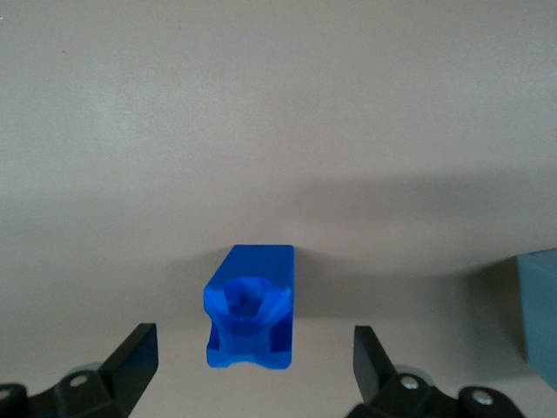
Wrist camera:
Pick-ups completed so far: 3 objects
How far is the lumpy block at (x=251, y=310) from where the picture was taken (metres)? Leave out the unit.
0.169
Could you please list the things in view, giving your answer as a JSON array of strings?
["blue block-like object with a sculpted front", "light blue box-like object", "two black gripper fingers", "pale grey surface"]
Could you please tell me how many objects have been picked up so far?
So far, 3 objects have been picked up.
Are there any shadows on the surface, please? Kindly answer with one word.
Yes
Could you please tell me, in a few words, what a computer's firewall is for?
Blocking unwanted network traffic
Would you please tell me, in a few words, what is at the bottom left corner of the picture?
A black gripper finger
